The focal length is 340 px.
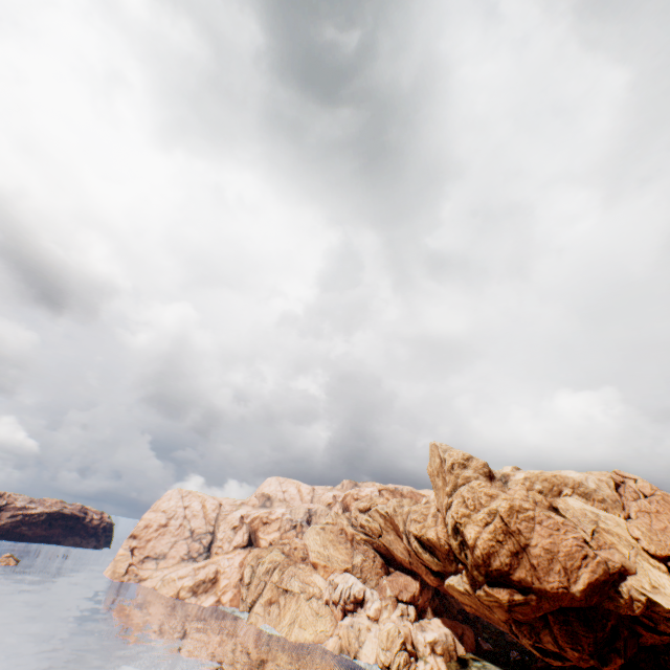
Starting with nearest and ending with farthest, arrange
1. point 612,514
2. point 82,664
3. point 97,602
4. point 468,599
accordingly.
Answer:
point 82,664
point 612,514
point 468,599
point 97,602

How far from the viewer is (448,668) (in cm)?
7019

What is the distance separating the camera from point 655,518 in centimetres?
5719

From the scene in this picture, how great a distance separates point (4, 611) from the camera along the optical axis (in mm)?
62625

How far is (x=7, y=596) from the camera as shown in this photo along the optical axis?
70.7m

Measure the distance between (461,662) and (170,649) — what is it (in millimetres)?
59968

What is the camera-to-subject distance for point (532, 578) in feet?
169

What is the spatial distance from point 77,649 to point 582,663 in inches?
3203

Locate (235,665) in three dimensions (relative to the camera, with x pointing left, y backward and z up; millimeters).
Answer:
(17598, -58969, -58140)

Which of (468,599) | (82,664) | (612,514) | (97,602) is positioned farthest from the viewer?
(97,602)

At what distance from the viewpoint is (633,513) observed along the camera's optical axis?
195 feet

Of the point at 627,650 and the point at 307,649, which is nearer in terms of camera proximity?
the point at 627,650

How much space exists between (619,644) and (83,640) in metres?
87.6

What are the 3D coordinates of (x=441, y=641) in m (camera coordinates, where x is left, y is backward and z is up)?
(-22.90, -72.19, -65.98)

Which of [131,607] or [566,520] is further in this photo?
[131,607]

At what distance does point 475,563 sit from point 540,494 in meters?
20.5

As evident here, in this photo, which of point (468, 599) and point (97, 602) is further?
point (97, 602)

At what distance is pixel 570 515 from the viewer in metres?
58.2

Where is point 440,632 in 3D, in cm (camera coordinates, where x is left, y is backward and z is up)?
(-2320, -7388, -6568)

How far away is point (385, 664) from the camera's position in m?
66.8

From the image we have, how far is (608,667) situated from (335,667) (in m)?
47.0

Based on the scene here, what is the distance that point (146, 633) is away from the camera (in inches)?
2562

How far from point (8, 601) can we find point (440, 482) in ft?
303
